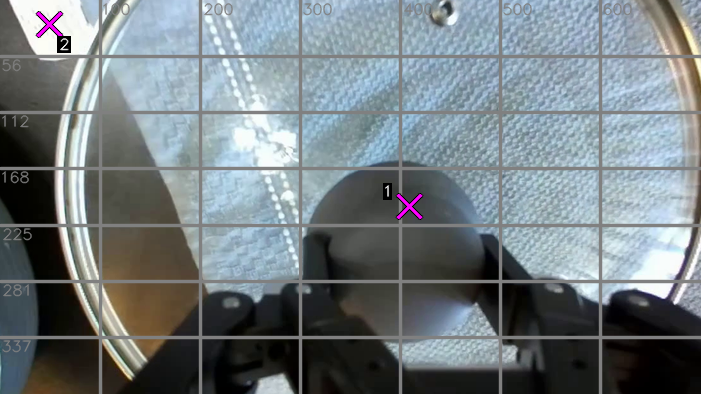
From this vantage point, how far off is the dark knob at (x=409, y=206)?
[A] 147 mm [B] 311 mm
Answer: A
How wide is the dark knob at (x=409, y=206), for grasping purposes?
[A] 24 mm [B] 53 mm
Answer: B
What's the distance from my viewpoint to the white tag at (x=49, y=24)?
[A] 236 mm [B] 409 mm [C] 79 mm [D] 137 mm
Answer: A
